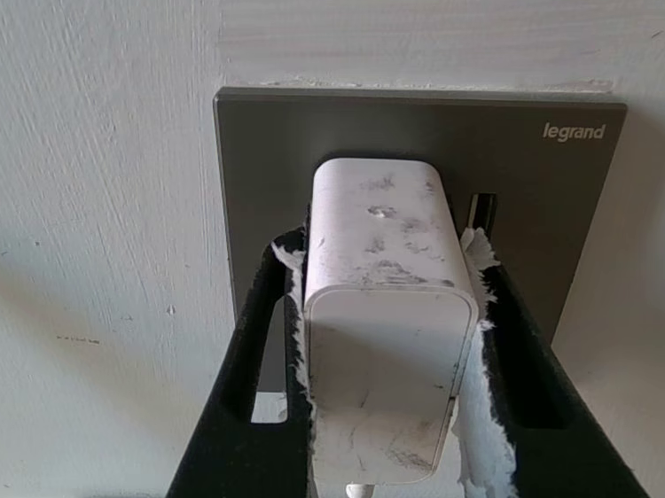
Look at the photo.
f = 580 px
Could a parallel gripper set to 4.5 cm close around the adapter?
Yes
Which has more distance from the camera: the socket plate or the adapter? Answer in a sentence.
The socket plate is the farther one.
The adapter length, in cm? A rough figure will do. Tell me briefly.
Around 7 cm, longest side.
